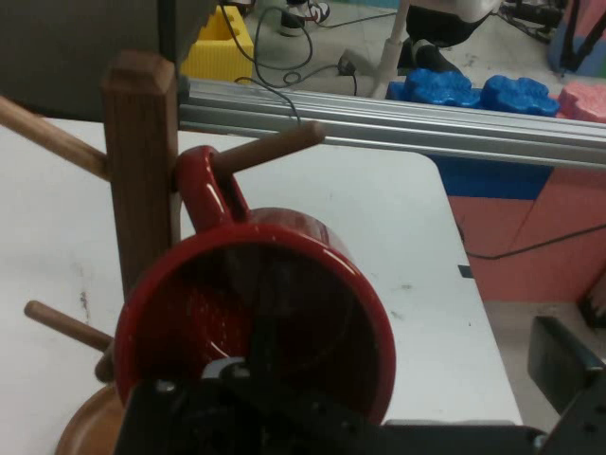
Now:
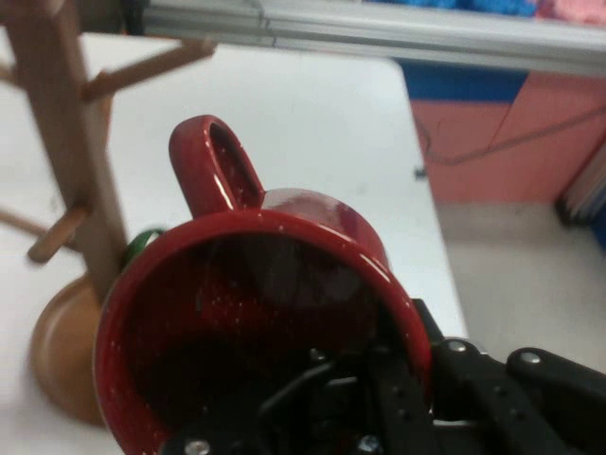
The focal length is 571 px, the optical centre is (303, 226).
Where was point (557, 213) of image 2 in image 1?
[581, 314]
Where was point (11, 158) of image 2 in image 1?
[41, 248]
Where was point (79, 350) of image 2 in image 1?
out of view
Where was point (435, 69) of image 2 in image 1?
[459, 166]
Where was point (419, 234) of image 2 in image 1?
[474, 336]
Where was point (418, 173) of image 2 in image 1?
[465, 270]
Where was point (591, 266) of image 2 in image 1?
out of view
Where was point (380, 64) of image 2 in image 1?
[415, 159]
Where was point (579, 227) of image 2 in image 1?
[605, 327]
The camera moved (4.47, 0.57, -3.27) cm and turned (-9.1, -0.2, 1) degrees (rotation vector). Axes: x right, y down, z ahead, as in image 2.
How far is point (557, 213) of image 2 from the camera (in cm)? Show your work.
Match in image 1: (581, 314)
Lens distortion: small
With the camera's turn undone = (581, 314) rotated by (9.1, 0.2, -1) degrees = (581, 218)
Parallax in x = 581 − 557 = 24 px
Pixels from centre = 581 − 303 = 278 px
Depth = (focal length × move right − pixels from centre × move ahead) ÷ parallax = (571 × 4.47 − 278 × (-3.27)) ÷ 24 = (2552.37 − (-909.06)) ÷ 24 = 3461.43 ÷ 24 = 144.2 cm
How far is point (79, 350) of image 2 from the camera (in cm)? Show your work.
Match in image 1: out of view, so can't triangulate
Estimated depth ≈ 45.2 cm
